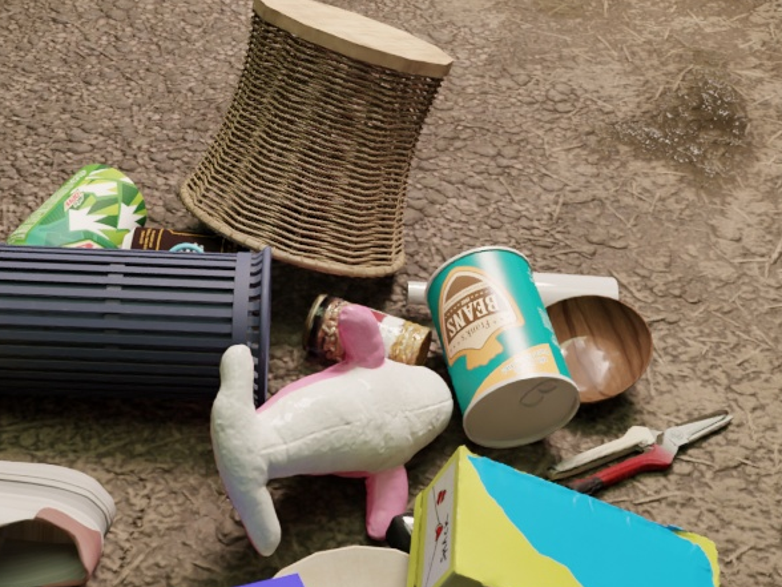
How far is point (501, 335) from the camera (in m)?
1.003
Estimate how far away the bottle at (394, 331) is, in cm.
109.7
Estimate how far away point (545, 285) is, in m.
1.130
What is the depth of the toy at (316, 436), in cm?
97.2
